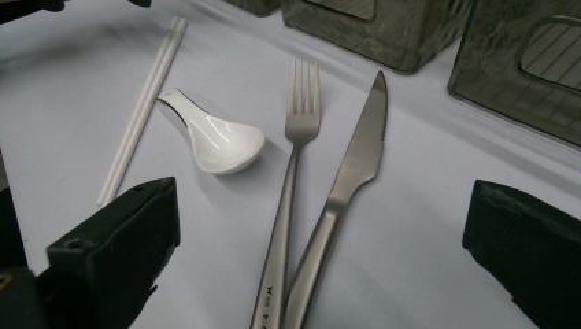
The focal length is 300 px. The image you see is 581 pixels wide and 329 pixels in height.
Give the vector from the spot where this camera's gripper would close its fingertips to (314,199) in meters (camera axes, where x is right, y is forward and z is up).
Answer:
(0.005, 0.054, -0.013)

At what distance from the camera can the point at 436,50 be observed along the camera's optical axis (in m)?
0.221

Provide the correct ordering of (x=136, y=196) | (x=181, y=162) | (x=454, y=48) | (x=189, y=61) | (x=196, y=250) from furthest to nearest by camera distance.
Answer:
(x=189, y=61) > (x=454, y=48) > (x=181, y=162) > (x=196, y=250) > (x=136, y=196)

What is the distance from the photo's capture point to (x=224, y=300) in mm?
139

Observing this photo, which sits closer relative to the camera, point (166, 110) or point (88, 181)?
point (88, 181)

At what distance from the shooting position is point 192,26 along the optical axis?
1.075ft

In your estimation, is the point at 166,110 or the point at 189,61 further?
the point at 189,61

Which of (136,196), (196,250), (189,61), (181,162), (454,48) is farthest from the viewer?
(189,61)

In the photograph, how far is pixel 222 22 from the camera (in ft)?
1.057

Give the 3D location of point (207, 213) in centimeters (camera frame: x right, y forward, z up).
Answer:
(-4.8, 17.1, -2.8)

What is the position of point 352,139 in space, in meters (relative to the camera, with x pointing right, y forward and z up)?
(0.039, 0.186, 0.016)

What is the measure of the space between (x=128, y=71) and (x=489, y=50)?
0.972 ft

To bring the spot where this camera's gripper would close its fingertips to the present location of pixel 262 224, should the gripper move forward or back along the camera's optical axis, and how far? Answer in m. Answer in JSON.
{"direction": "forward", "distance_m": 0.049}

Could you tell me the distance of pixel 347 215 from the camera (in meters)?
0.157

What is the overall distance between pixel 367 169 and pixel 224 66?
0.549 feet

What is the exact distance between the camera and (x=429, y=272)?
13.3 cm

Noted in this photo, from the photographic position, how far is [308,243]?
0.148 metres

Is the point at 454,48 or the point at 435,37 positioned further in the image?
the point at 454,48

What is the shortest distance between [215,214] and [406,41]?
0.554ft

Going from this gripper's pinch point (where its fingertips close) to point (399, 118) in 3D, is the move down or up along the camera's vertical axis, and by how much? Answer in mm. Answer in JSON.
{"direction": "up", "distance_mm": 36}

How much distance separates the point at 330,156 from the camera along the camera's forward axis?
0.182 meters

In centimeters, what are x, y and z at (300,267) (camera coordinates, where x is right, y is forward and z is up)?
(0.5, 14.0, -4.9)

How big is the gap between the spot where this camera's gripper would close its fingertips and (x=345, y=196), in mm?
54

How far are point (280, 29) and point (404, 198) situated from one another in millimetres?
213

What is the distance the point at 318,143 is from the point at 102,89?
8.56 inches

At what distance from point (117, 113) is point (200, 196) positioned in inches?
5.11

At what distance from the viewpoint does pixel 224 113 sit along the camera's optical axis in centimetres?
22.5
